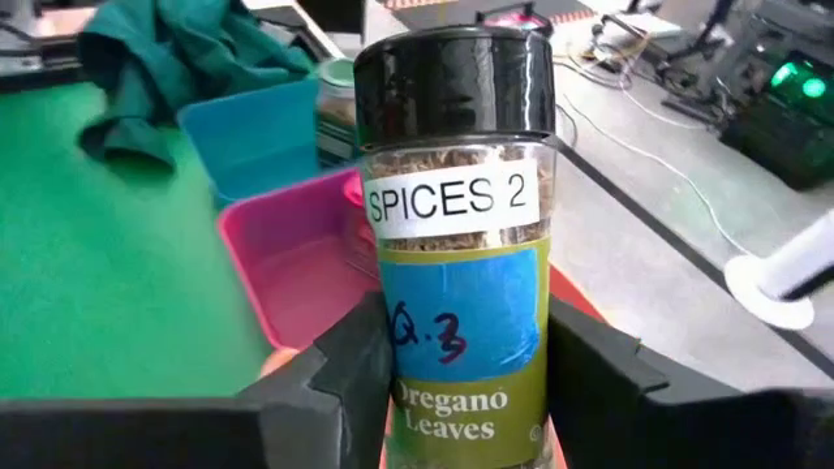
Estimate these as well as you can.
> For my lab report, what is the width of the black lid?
approx. 19 millimeters
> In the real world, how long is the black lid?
approx. 40 millimeters
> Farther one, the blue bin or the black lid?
the blue bin
